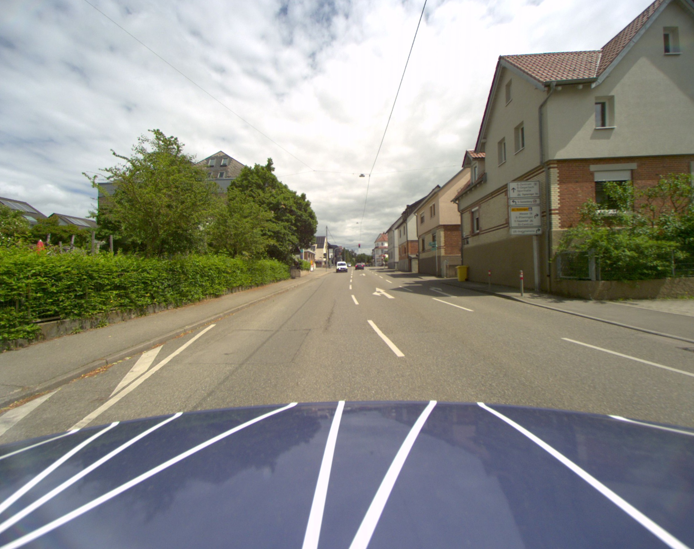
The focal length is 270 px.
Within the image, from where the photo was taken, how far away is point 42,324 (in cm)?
573

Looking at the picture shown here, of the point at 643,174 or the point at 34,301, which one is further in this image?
the point at 643,174

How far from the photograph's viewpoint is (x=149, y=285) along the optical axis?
25.9ft

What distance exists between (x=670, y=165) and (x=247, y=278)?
63.0 ft

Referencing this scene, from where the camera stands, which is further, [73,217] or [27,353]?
[73,217]

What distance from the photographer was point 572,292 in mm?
9937

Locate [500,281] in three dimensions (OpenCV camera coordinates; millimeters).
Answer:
(8270, 344, 14794)

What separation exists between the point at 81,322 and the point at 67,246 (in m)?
26.7

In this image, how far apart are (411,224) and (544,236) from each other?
28.8 m

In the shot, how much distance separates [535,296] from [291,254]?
19080mm

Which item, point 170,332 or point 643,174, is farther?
point 643,174

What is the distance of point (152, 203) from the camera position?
321 inches

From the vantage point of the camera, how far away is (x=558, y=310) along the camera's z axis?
822 centimetres

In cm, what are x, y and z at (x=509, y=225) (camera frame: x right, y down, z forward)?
(826, -250, 1391)

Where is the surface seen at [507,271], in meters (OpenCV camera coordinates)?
(8.25, -0.20, 14.12)

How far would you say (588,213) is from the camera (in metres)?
10.2

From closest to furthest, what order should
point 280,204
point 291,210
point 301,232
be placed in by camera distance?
point 280,204 → point 291,210 → point 301,232

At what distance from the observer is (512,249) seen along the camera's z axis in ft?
44.6

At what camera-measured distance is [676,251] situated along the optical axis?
9112mm

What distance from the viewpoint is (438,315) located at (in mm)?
8008

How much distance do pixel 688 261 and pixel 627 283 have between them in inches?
100

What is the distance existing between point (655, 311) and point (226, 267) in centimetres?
1444

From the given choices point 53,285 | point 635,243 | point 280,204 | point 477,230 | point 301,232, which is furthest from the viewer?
point 301,232
